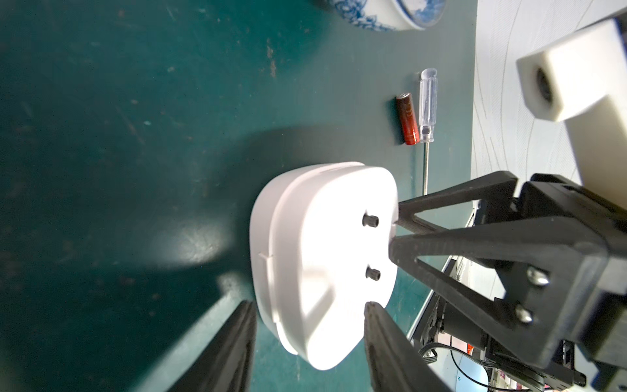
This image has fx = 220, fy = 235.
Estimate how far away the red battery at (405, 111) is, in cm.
20.3
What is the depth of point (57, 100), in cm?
6.1
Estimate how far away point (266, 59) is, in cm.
10.6
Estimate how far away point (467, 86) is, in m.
0.401
